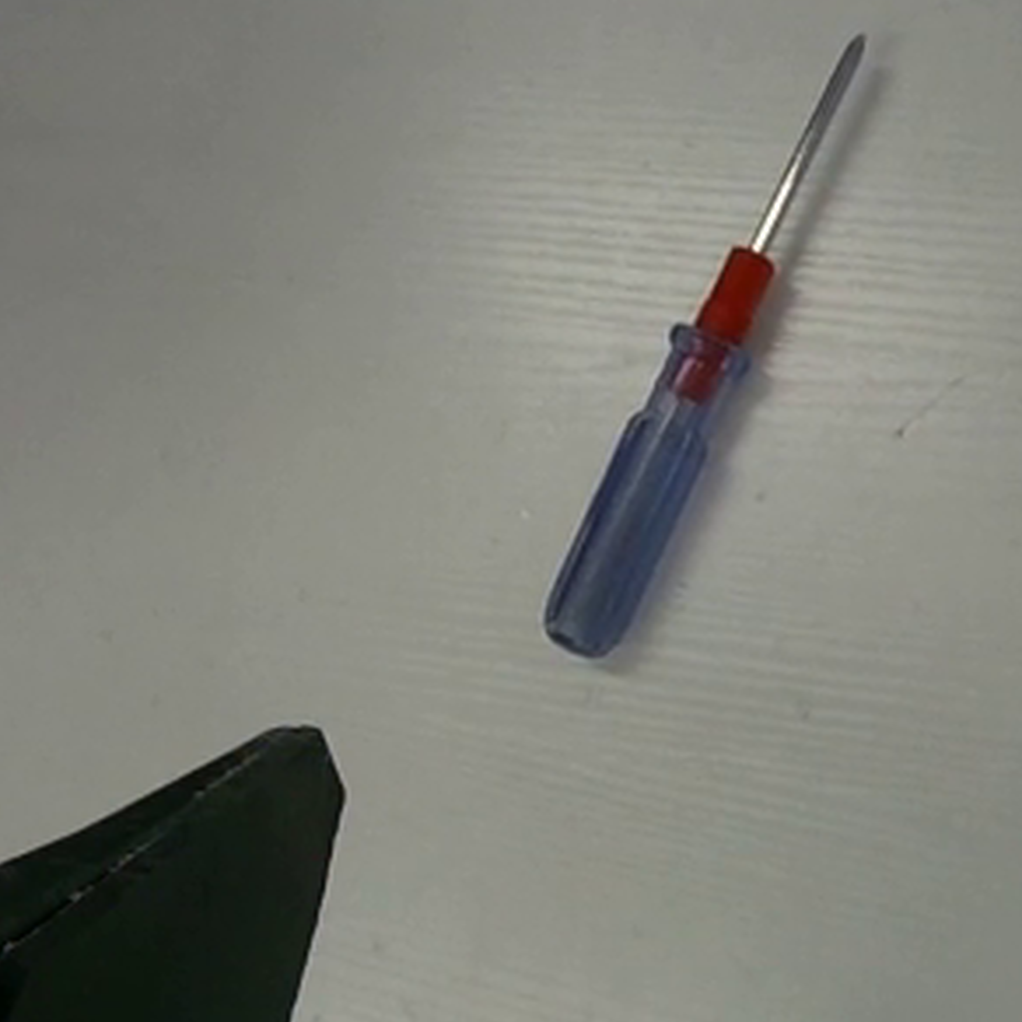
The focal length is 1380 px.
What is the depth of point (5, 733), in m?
0.389
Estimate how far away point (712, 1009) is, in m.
0.322
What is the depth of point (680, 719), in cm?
32.9
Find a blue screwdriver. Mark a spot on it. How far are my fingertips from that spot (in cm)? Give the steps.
Where the fingertips would meet: pixel (712, 761), depth ≈ 14.9 cm
Blue screwdriver: pixel (673, 453), depth ≈ 32.0 cm
Ahead = object depth - fingertip depth = 32.0 - 14.9 = 17.1 cm
Right of the fingertips ≈ -0.9 cm
Down from the fingertips ≈ -4.7 cm
Distance = √(ahead² + right² + down²) = √(17.1² + (-0.9)² + (-4.7)²) = 17.8 cm
